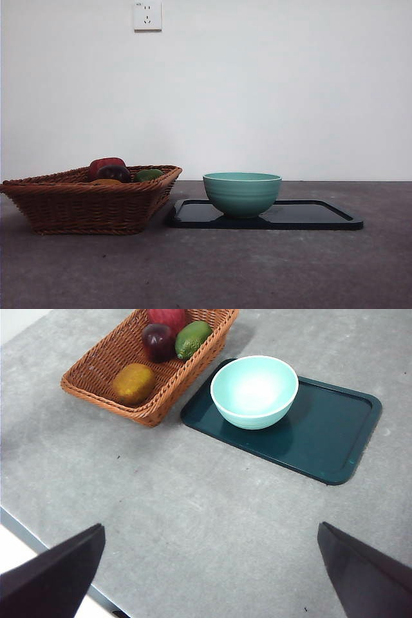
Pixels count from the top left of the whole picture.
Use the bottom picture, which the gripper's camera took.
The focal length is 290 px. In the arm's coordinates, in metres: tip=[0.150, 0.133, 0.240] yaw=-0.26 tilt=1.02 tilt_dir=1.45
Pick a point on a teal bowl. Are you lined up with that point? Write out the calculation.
Teal bowl: pixel (254, 391)
Going straight down, the gripper lands at: (256, 617)
Gap right in the image ~ 0.026 m
Gap up in the image ~ 0.308 m
Image right, in the arm's axes = (cos(yaw), sin(yaw)) = (cos(-0.26), sin(-0.26)) = (0.966, -0.257)
Image up, in the arm's axes = (-sin(yaw), cos(yaw)) = (0.257, 0.966)
Move = gap right * image right + gap up * image up = 0.026 * (0.966, -0.257) + 0.308 * (0.257, 0.966) = (0.104, 0.291) m
Goal = tip + move = (0.150, 0.133) + (0.104, 0.291) = (0.254, 0.424) m
Distance to move = sqrt(0.104**2 + 0.291**2) = 0.309 m
Lined up (within 0.02 m)? 0.309 >= 0.02, so no
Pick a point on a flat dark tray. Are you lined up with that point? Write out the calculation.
Flat dark tray: pixel (335, 431)
Going straight down, the gripper lands at: (256, 617)
Gap right in the image ~ 0.129 m
Gap up in the image ~ 0.226 m
Image right, in the arm's axes = (cos(yaw), sin(yaw)) = (cos(-0.26), sin(-0.26)) = (0.966, -0.257)
Image up, in the arm's axes = (-sin(yaw), cos(yaw)) = (0.257, 0.966)
Move = gap right * image right + gap up * image up = 0.129 * (0.966, -0.257) + 0.226 * (0.257, 0.966) = (0.183, 0.185) m
Goal = tip + move = (0.150, 0.133) + (0.183, 0.185) = (0.333, 0.318) m
Distance to move = sqrt(0.183**2 + 0.185**2) = 0.260 m
Lined up (within 0.02 m)? 0.260 >= 0.02, so no
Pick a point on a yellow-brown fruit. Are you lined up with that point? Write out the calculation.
Yellow-brown fruit: pixel (133, 383)
Going straight down, the gripper lands at: (256, 617)
Gap right in the image ~ -0.156 m
Gap up in the image ~ 0.314 m
Image right, in the arm's axes = (cos(yaw), sin(yaw)) = (cos(-0.26), sin(-0.26)) = (0.966, -0.257)
Image up, in the arm's axes = (-sin(yaw), cos(yaw)) = (0.257, 0.966)
Move = gap right * image right + gap up * image up = -0.156 * (0.966, -0.257) + 0.314 * (0.257, 0.966) = (-0.070, 0.343) m
Goal = tip + move = (0.150, 0.133) + (-0.070, 0.343) = (0.080, 0.476) m
Distance to move = sqrt((-0.070)**2 + 0.343**2) = 0.350 m
Lined up (within 0.02 m)? 0.350 >= 0.02, so no
